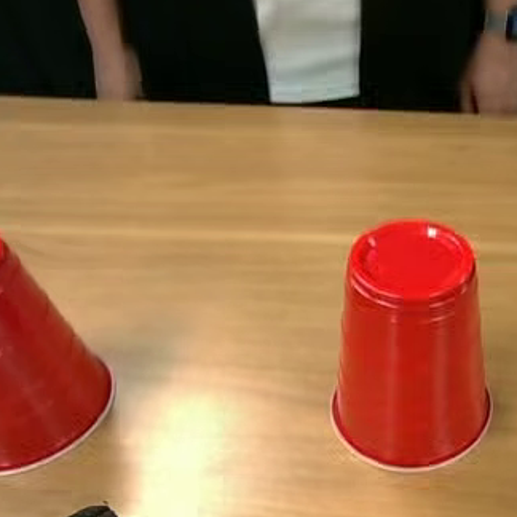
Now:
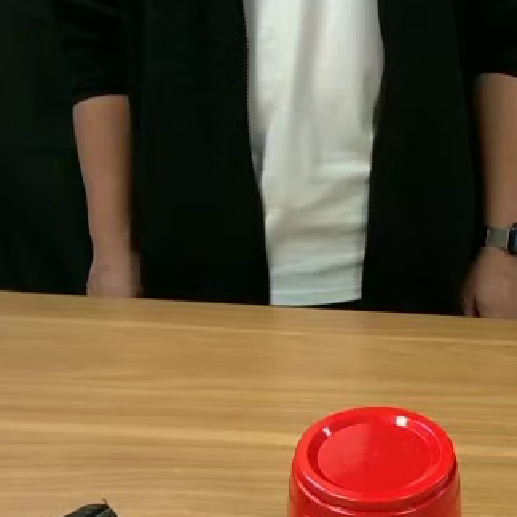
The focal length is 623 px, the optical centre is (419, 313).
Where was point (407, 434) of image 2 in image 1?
[436, 243]
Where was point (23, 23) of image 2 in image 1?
out of view
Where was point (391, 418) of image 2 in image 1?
[423, 230]
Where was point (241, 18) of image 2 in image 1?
out of view
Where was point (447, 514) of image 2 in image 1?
[468, 305]
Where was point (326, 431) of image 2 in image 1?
[371, 242]
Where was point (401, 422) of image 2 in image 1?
[431, 233]
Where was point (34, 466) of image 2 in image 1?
[112, 267]
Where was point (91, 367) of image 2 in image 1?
[136, 175]
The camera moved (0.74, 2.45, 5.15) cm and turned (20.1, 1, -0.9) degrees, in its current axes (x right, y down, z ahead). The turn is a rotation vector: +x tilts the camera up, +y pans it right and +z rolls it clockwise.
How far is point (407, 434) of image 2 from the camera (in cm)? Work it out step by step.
In image 1: (436, 243)
Lens distortion: small
Without the rotation = (436, 243) rotated by (-20.1, -1, 0.9) degrees = (425, 465)
Disparity in y = 465 − 434 = 31 px
Pixels from centre = 465 − 313 = 152 px
Depth = (focal length × move down − pixels from centre × move ahead) ÷ disparity = (623 × 2.45 − 152 × 5.15) ÷ 31 = (1526.35 − 782.8) ÷ 31 = 743.55 ÷ 31 = 24.0 cm
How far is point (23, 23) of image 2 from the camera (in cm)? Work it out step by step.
In image 1: out of view, so can't triangulate
Estimated depth ≈ 67.6 cm
